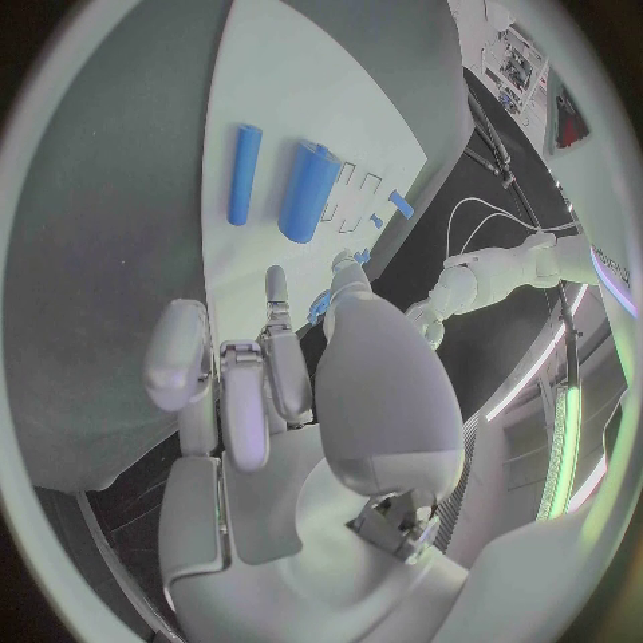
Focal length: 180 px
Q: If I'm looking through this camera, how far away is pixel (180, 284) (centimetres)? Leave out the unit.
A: 11.8
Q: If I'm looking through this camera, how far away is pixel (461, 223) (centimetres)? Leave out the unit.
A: 53.2
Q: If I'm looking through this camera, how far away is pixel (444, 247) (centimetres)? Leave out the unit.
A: 61.4
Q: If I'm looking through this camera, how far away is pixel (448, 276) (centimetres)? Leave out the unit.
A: 34.5
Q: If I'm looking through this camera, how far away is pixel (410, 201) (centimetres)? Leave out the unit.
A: 38.7
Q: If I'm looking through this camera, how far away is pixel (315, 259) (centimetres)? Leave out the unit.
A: 25.0
